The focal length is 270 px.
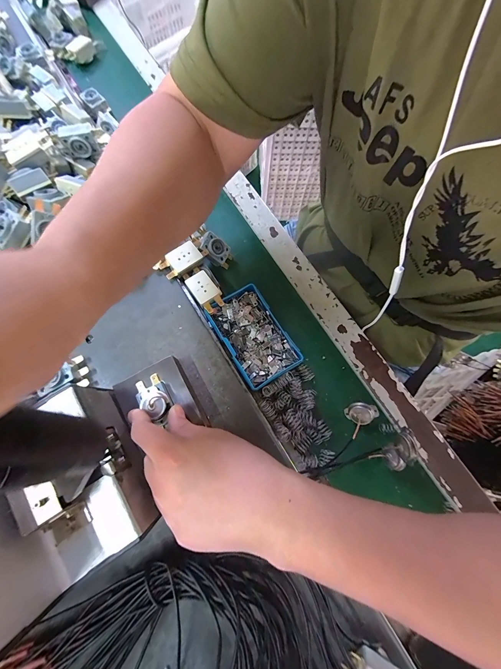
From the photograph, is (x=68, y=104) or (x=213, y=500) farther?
(x=68, y=104)

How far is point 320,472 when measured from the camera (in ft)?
0.85

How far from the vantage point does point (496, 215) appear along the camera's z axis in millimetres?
175

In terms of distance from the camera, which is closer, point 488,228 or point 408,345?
point 488,228

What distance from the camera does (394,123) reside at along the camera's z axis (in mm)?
198

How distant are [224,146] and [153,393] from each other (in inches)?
9.24

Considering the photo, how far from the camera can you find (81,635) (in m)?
0.22

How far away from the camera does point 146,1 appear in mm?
860

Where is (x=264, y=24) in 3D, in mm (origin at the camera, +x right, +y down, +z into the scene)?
(9, -199, 174)

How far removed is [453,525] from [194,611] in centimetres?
23.3

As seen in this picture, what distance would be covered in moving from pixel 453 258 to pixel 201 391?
0.26 m

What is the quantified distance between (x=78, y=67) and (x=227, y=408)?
0.62m

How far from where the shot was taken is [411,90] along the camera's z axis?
0.18 metres

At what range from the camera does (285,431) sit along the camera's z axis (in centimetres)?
29.0

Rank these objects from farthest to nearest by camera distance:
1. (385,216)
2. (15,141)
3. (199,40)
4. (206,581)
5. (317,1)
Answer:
(15,141)
(385,216)
(206,581)
(199,40)
(317,1)

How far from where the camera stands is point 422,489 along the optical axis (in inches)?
11.78

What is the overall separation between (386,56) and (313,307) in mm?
231

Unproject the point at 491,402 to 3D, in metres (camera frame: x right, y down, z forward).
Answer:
(0.545, 0.154, 0.610)

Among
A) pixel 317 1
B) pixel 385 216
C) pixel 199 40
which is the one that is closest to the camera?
pixel 317 1

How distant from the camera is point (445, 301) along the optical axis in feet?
0.78

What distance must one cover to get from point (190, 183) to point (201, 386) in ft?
0.64

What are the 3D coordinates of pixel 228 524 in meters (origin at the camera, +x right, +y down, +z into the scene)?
(-0.014, 0.118, 0.169)

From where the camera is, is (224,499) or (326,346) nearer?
(224,499)
